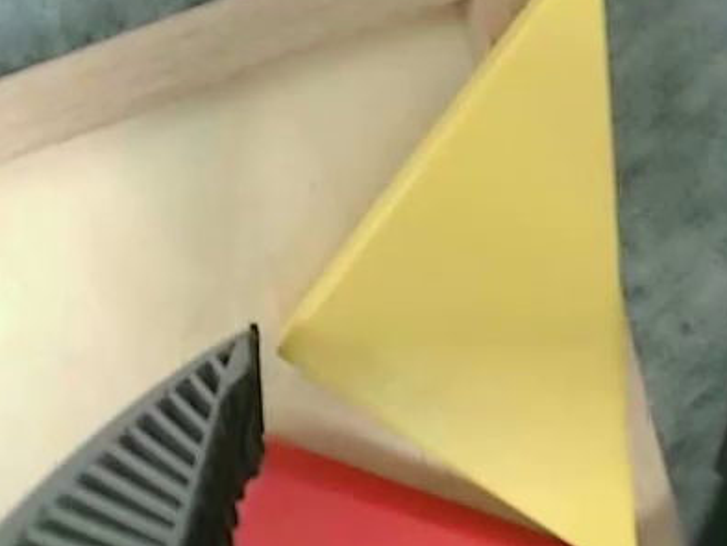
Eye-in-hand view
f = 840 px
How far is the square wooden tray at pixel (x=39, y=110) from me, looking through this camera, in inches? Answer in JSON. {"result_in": 3.7}
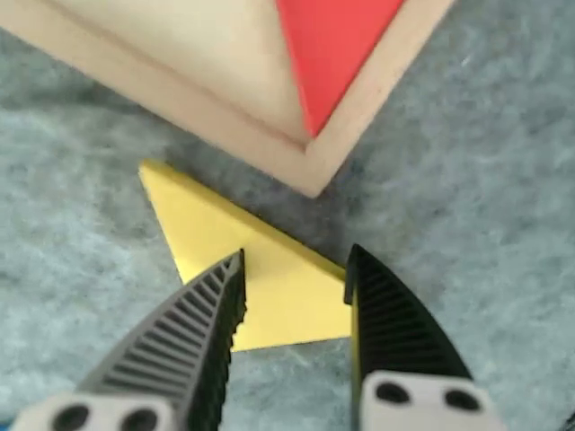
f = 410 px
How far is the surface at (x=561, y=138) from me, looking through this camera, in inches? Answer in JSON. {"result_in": 4.2}
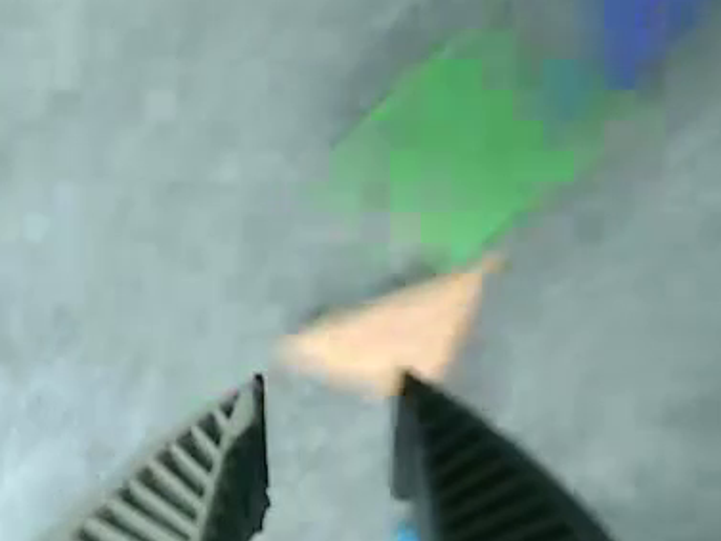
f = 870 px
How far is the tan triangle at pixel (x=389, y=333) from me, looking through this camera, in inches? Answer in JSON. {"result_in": 6.6}
